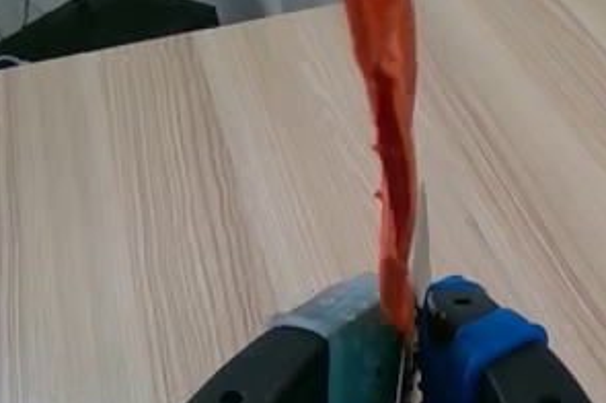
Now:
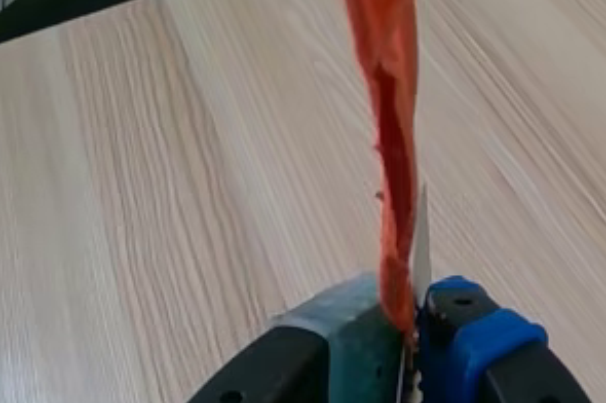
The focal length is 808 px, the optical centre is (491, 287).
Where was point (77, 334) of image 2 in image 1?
[94, 318]
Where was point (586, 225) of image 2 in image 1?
[542, 272]
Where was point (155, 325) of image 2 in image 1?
[163, 318]
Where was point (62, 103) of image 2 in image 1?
[95, 120]
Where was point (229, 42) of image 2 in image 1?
[249, 83]
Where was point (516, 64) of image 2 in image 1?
[498, 131]
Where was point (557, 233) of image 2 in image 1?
[517, 276]
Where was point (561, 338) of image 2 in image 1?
hidden
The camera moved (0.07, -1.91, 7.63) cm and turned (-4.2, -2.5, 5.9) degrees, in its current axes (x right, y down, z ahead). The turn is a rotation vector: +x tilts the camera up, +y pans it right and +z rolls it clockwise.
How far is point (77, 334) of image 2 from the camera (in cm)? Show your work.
Same point in image 1: (94, 318)
Lens distortion: small
Without the rotation = (94, 318) rotated by (4.2, 2.5, -5.9) degrees = (140, 297)
Disparity in x = 140 - 77 = 63 px
Pixels from centre = 140 - 491 = -351 px
Depth = (focal length × move right - pixels from centre × move ahead) / disparity = (808 × 0.07 - (-351) × 7.63) / 63 = (56.56 - (-2678.13)) / 63 = 2734.69 / 63 = 43.4 cm
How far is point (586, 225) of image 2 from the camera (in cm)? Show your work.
Same point in image 1: (542, 272)
Lens distortion: small
Without the rotation = (542, 272) rotated by (4.2, 2.5, -5.9) degrees = (573, 205)
Disparity in y = 205 - 225 = -20 px
Pixels from centre = 205 - 287 = -82 px
Depth = (focal length × move down - pixels from centre × move ahead) / disparity = (808 × (-1.91) - (-82) × 7.63) / (-20) = (-1543.28 - (-625.66)) / (-20) = -917.62 / (-20) = 45.9 cm
